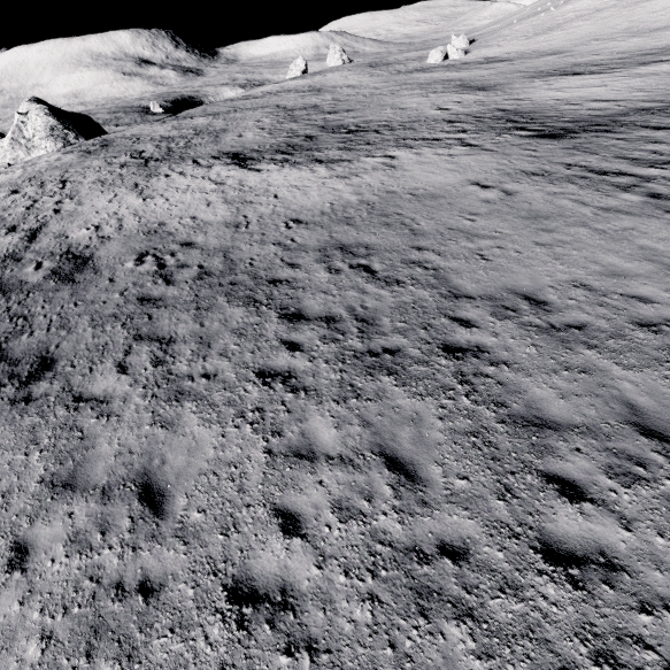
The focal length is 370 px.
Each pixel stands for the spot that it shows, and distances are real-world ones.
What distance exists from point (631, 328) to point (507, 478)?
16.2 feet

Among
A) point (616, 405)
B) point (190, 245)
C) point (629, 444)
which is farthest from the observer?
point (190, 245)

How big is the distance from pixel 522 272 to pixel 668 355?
12.5ft

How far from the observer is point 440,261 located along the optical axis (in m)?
11.1

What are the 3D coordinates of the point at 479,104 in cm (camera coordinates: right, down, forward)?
(1252, -2003, 3176)

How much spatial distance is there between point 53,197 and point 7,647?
25955 millimetres

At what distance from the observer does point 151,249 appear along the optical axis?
47.3ft

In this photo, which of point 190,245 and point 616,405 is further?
point 190,245

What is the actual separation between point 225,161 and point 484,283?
22.5m

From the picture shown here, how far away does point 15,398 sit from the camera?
8.34m

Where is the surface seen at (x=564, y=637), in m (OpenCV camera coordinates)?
(2.56, 3.37, 4.22)

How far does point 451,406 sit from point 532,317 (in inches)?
136

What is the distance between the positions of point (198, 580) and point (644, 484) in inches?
253

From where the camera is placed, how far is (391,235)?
42.7 ft

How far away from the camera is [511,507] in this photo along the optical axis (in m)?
5.37

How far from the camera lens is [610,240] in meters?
11.0

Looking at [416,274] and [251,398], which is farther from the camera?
[416,274]

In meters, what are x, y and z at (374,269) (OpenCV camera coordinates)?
(1.18, -2.01, 11.20)

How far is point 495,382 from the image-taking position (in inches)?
284

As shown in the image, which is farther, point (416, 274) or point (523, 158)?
point (523, 158)

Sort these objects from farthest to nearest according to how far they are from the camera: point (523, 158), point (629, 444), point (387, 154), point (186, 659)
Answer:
point (387, 154), point (523, 158), point (629, 444), point (186, 659)

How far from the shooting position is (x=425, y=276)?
34.6 ft

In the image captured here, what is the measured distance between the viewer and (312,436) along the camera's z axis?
6675mm
